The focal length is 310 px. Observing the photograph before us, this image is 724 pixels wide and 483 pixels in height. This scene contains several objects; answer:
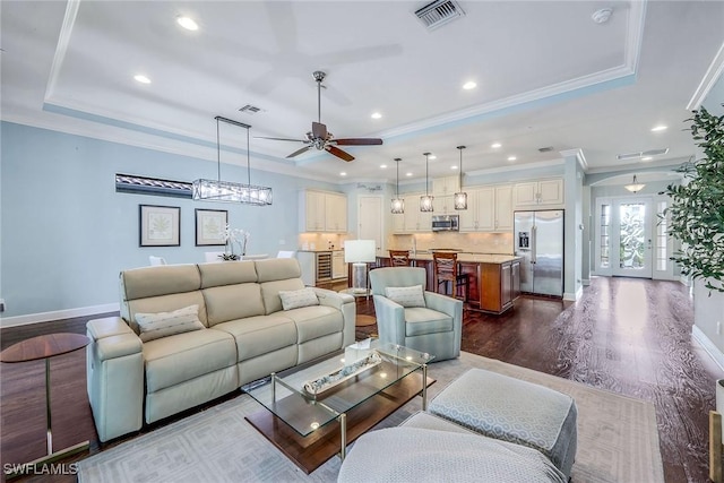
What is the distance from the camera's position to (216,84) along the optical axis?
11.9ft

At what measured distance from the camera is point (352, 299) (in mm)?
3535

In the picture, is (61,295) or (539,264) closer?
(61,295)

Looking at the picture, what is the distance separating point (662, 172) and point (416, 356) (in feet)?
28.9

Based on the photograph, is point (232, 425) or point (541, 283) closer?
point (232, 425)

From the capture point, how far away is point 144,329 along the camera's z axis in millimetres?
2467

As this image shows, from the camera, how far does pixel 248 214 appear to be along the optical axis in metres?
6.73

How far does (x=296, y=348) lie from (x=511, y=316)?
3.65 metres

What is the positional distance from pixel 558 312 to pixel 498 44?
4.30 m

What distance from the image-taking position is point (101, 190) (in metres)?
4.90

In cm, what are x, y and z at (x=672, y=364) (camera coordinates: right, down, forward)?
(314, 125, 315)

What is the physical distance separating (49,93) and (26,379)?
3.36m

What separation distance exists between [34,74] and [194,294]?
2965 mm

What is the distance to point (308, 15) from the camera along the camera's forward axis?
2465mm

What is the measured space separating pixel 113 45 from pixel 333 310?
331cm

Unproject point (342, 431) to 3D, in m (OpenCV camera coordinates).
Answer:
(-0.10, 0.97, 1.59)

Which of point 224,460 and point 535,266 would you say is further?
point 535,266

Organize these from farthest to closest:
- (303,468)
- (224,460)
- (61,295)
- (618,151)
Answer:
1. (618,151)
2. (61,295)
3. (224,460)
4. (303,468)

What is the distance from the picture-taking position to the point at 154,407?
7.05 ft

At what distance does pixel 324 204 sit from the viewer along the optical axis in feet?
26.5

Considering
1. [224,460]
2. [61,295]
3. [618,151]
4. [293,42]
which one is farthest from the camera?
[618,151]

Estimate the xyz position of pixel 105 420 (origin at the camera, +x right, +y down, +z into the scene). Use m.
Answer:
(-1.62, 1.13, 1.97)

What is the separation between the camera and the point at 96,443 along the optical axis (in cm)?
200
